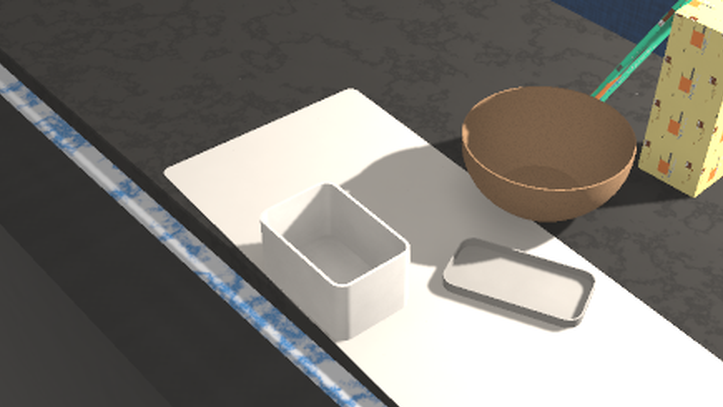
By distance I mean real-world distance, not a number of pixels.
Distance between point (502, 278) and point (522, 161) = 179 mm
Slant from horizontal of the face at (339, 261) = 0°
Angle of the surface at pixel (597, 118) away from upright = 11°
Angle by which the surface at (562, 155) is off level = 42°
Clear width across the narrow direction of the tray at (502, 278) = 69 mm
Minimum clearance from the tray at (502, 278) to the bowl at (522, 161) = 35 mm
